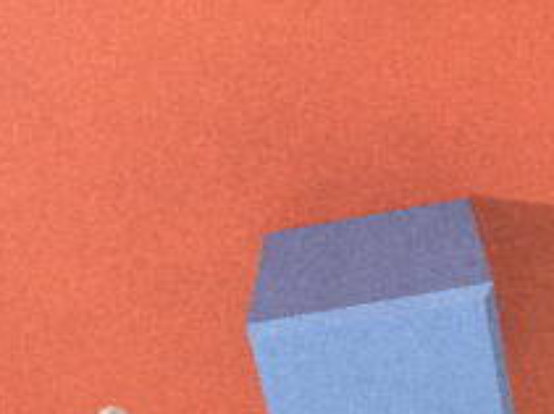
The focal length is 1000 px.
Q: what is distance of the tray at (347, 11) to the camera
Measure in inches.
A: 5.0 inches
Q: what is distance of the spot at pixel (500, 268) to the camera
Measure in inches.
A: 5.5 inches
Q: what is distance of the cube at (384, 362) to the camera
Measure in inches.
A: 4.5 inches
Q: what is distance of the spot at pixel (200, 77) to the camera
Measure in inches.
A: 5.2 inches
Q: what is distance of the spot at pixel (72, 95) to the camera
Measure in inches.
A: 5.3 inches
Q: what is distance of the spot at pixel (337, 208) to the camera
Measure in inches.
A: 5.4 inches
